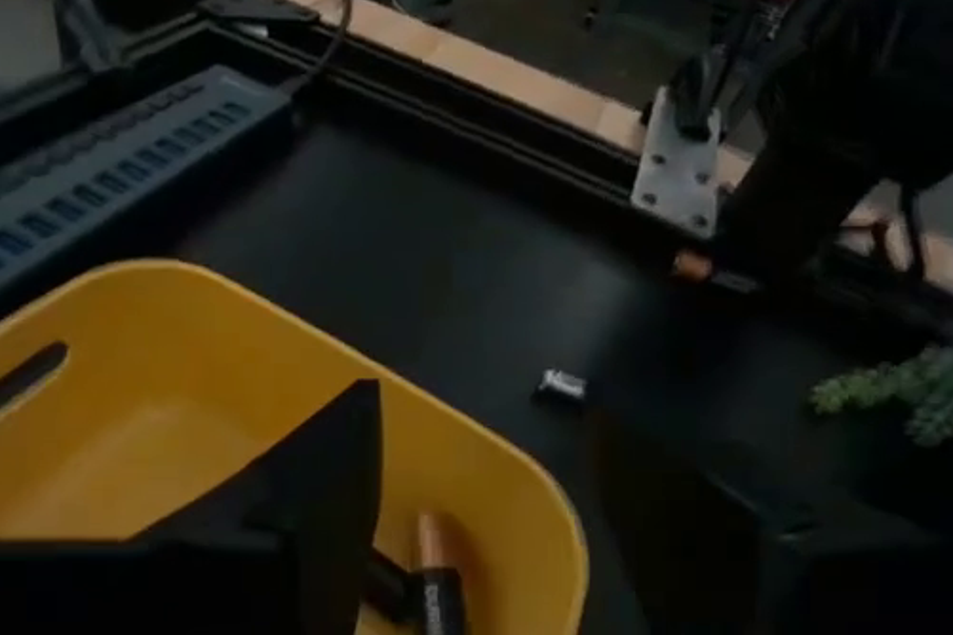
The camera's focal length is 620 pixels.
| jaw tips to the yellow tray at [175, 409] forward along the approach axis | 8.4 centimeters |
| offset from gripper axis to the yellow tray at [175, 409] | Left: 9.4 centimeters; down: 4.9 centimeters |
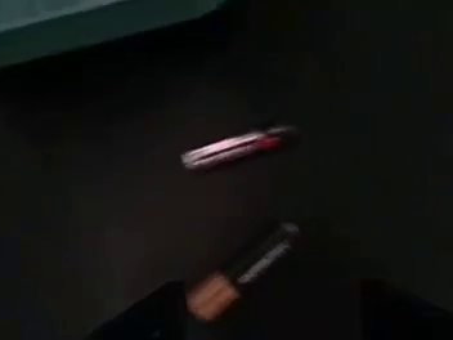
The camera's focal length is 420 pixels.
| jaw tips to the silver battery at [233, 148] forward along the approach axis | 8.1 centimeters |
| offset from gripper axis to the silver battery at [233, 148] | Left: 1.0 centimeters; up: 2.3 centimeters |
